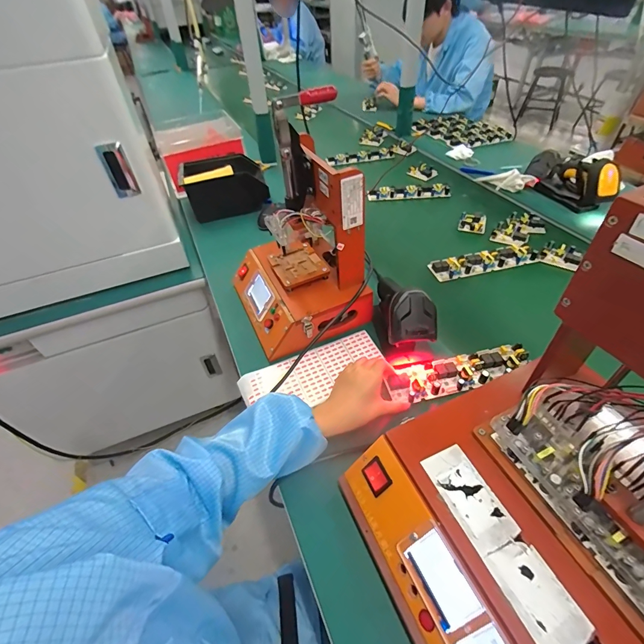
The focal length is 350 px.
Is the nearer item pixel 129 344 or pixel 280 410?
pixel 280 410

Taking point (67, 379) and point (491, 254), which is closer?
point (491, 254)

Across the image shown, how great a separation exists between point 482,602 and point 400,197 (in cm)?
95.1

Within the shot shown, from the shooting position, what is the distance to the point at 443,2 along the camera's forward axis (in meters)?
1.506

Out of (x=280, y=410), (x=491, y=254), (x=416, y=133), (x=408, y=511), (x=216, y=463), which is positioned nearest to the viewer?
(x=408, y=511)

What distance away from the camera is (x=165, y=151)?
1070 mm

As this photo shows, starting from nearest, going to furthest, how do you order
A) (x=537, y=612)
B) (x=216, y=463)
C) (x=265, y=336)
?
(x=537, y=612)
(x=216, y=463)
(x=265, y=336)

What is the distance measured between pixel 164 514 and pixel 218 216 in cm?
83.6

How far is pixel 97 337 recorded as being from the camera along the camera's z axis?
3.003 feet

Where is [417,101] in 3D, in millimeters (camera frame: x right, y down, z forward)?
(432, -999, 1584)

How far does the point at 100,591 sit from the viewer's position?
0.614ft

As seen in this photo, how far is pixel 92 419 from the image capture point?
41.53 inches

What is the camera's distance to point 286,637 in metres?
0.489

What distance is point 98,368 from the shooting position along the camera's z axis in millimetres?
983

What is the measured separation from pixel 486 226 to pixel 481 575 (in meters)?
0.785

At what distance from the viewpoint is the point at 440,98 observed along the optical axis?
61.34 inches

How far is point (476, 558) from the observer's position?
0.328 meters

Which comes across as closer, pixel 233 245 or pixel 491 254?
pixel 491 254

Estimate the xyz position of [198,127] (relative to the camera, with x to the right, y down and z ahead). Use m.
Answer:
(-0.404, -0.637, 1.147)

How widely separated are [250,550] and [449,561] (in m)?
0.942

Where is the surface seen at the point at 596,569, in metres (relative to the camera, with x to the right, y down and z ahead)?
(0.243, 0.219, 0.309)

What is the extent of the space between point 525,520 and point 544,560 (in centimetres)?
3.3
